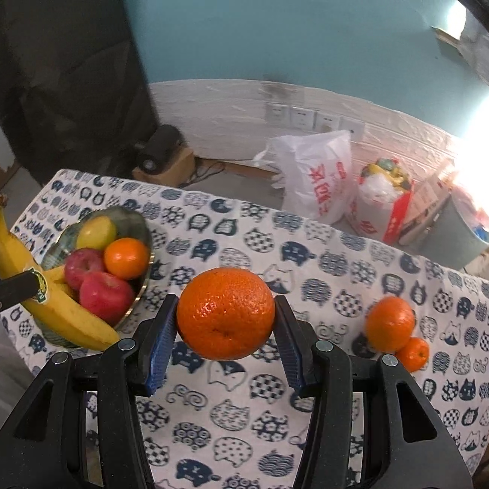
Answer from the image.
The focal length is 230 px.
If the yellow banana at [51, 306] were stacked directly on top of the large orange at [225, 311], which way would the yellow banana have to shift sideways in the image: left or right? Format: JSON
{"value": "right"}
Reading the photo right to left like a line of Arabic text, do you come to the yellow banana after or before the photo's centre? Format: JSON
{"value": "after"}
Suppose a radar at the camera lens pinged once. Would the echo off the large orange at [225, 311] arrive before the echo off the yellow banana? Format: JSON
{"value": "yes"}
